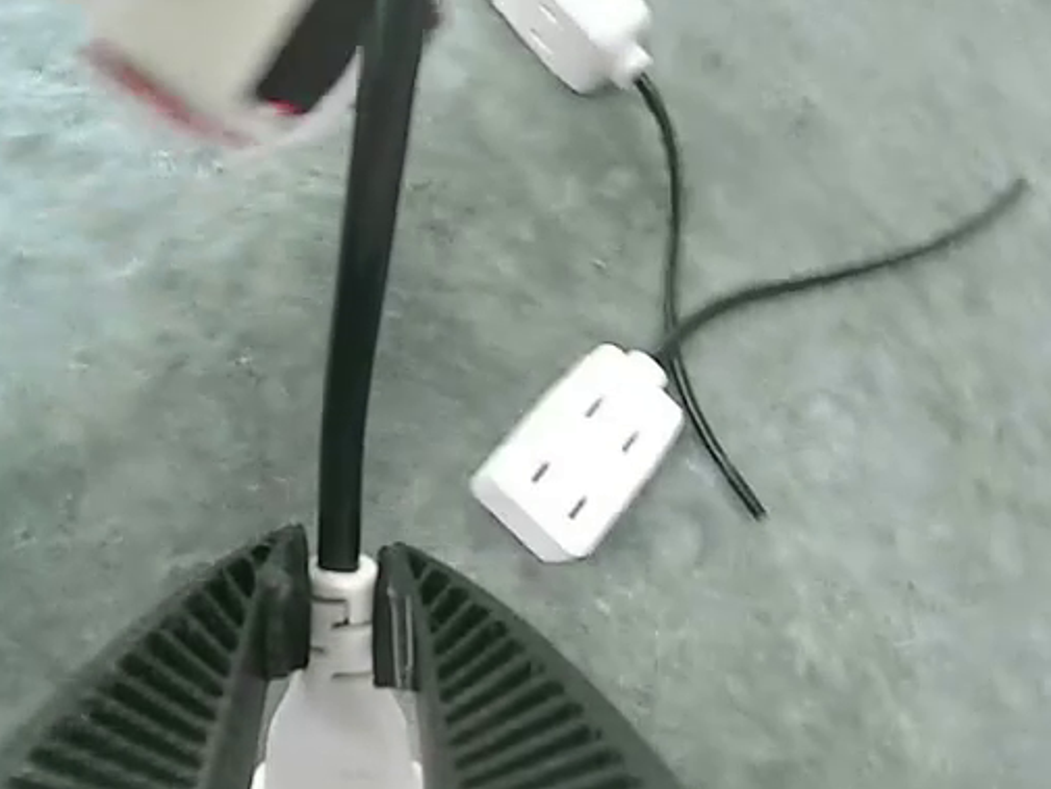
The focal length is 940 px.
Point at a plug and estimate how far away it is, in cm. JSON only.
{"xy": [581, 454], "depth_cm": 22.1}
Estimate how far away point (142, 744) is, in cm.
9.1
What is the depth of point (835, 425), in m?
0.26
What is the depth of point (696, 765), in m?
0.23
